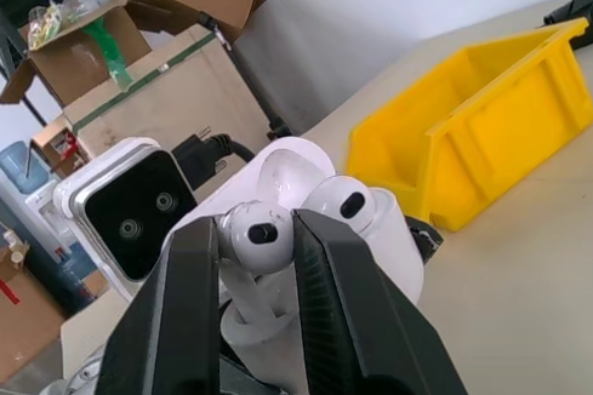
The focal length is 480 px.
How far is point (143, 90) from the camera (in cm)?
110.8
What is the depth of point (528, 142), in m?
0.359
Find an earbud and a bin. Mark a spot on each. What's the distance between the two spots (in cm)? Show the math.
Earbud: at (341, 199), depth ≈ 11.4 cm
Bin: at (492, 112), depth ≈ 34.5 cm
Offset across the image ≈ 17.7 cm
Depth offset = 34.5 - 11.4 = 23.1 cm
Straight-line distance = √(offset across the image² + depth offset²) = √(17.7² + 23.1²) = 29.1 cm
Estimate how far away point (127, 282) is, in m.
0.189
